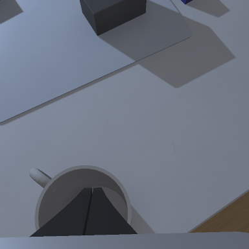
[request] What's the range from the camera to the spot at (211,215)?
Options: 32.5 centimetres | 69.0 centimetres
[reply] 32.5 centimetres
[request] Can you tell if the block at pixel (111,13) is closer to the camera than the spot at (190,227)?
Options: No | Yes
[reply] No
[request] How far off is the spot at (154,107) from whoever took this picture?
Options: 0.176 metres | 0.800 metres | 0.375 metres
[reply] 0.375 metres
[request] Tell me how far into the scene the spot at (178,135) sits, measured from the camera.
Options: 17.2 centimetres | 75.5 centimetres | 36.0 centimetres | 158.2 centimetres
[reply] 36.0 centimetres
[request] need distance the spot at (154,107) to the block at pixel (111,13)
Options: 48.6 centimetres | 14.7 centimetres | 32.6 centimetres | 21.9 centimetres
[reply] 14.7 centimetres
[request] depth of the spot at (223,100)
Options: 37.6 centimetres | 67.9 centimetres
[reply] 37.6 centimetres
